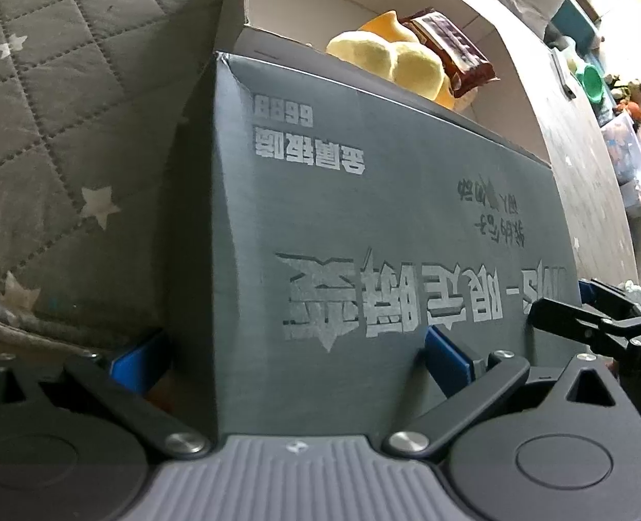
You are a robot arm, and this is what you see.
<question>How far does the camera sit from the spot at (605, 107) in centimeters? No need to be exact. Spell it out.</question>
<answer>one hundred seventy-nine centimetres</answer>
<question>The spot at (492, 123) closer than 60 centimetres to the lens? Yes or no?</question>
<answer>yes</answer>
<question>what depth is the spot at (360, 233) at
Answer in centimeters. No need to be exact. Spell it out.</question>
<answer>fourteen centimetres</answer>
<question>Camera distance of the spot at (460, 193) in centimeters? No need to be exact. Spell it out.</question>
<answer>eighteen centimetres</answer>
